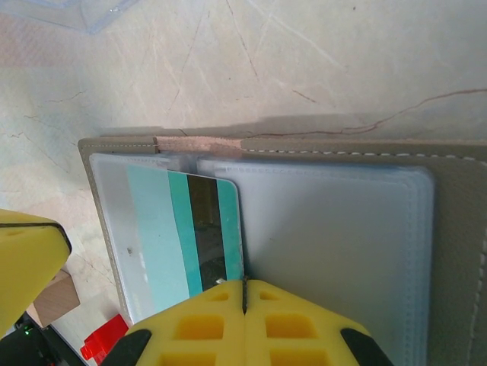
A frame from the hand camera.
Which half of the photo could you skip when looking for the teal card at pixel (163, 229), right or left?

Right

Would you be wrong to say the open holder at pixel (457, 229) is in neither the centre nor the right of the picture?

Yes

